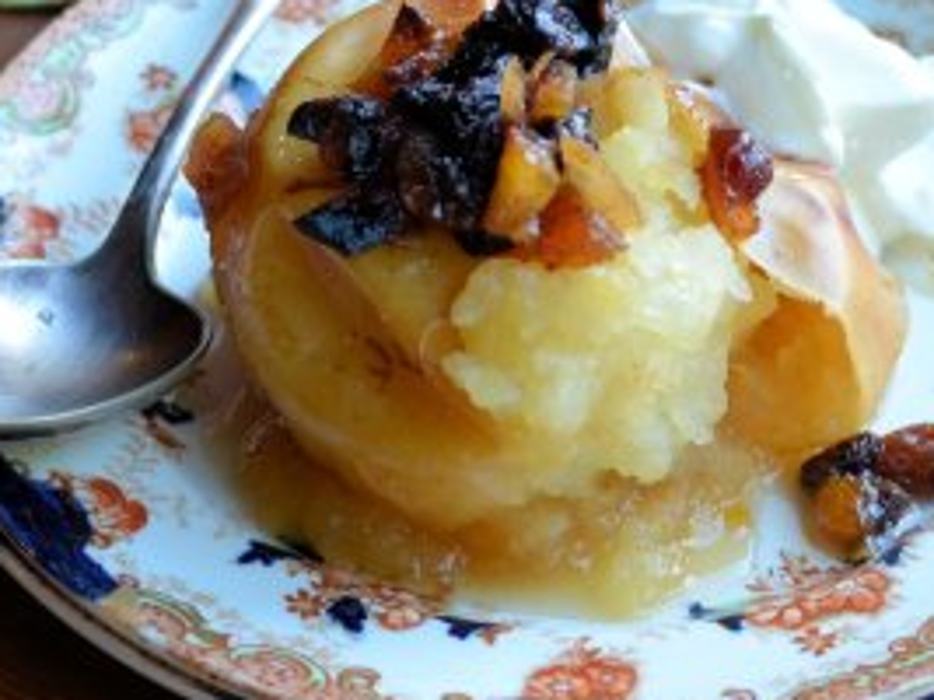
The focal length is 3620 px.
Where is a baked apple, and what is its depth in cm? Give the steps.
Pixel: (533, 292)
Opposite edges: (211, 124), (813, 446)
Span in pixels = sqrt((813 - 211)^2 + (446 - 124)^2) = 683 px
Physical span: about 9.3 cm
Distance from the camera = focal length * physical span / span in pixels = 3620 * 9.3 / 683 = 49.3 cm
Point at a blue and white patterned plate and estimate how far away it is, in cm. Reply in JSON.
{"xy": [746, 638], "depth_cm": 48.0}
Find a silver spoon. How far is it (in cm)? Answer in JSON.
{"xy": [113, 288], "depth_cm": 53.0}
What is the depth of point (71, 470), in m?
0.502
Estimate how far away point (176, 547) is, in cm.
49.4
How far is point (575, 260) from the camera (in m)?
0.482
